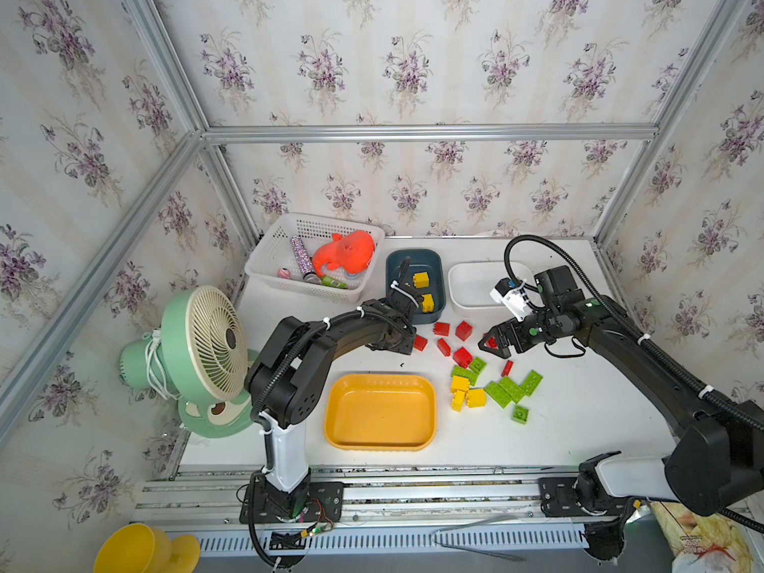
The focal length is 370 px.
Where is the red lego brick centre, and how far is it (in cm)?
(462, 357), 93.8 cm
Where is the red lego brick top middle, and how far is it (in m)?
(463, 330), 0.977 m
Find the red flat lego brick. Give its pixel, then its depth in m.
(441, 345), 0.962 m
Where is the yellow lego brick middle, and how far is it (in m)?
(421, 279), 1.096 m
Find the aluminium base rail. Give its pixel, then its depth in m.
(391, 511), 0.733 m
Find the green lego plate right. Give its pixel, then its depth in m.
(531, 381), 0.914 m
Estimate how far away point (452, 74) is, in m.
0.92
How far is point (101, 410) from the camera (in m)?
0.67
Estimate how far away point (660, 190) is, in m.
1.01
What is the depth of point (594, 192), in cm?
117.4
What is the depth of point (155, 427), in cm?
77.8
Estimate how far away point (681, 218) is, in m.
0.95
